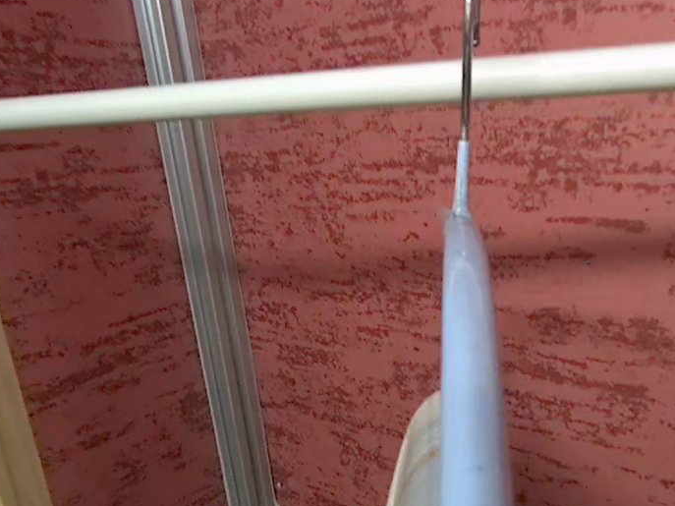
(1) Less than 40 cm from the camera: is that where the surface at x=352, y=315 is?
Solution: No
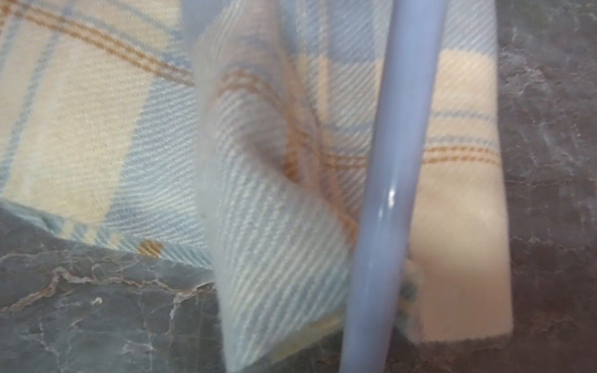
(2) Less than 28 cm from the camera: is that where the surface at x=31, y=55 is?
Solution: Yes
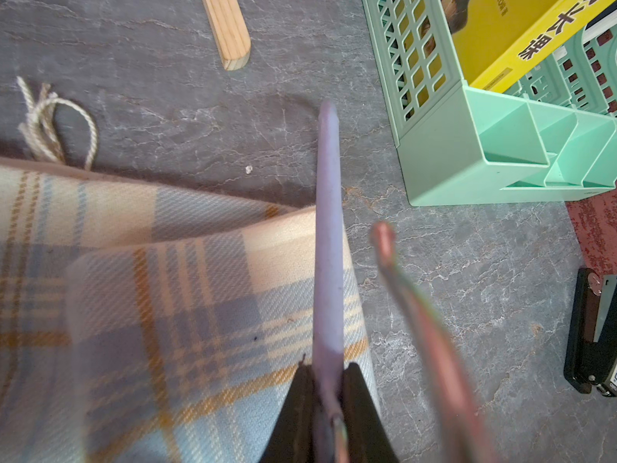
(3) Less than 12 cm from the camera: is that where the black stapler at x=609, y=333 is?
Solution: No
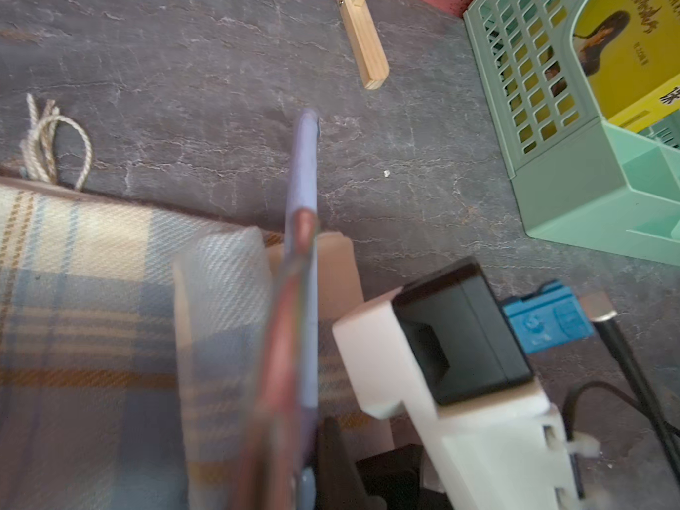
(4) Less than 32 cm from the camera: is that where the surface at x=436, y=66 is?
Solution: No
